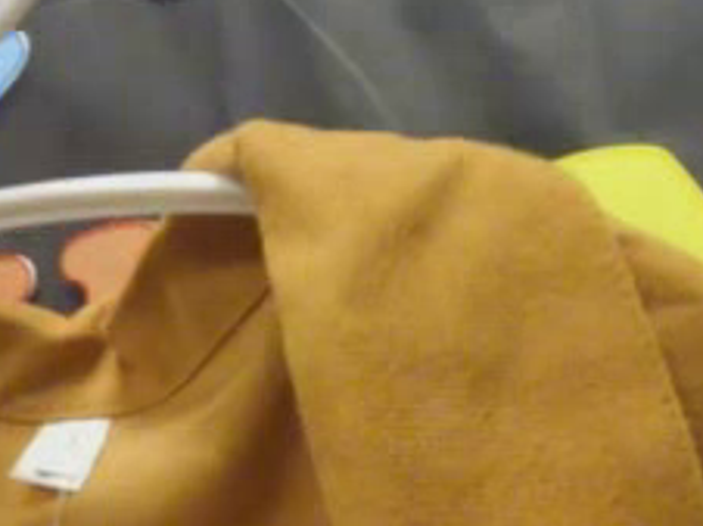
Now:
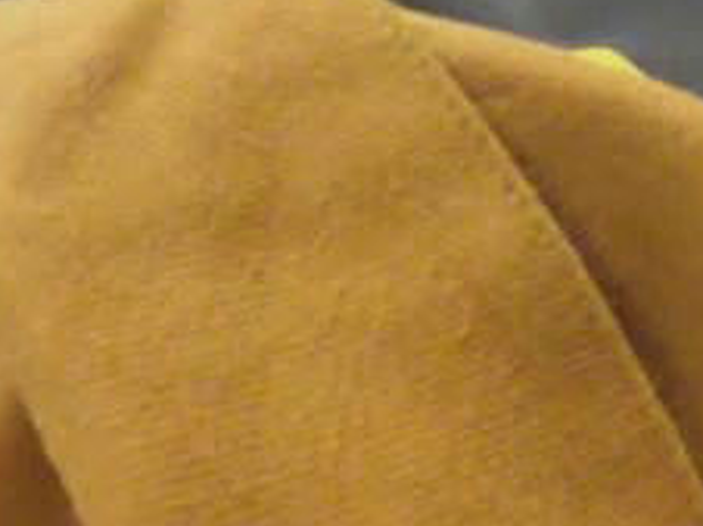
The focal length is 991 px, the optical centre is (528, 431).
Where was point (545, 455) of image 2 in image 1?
out of view
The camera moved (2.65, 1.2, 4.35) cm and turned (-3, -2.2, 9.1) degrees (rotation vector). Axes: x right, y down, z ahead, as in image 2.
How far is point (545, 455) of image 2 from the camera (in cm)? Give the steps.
Same point in image 1: out of view, so can't triangulate
Depth ≈ 11.0 cm
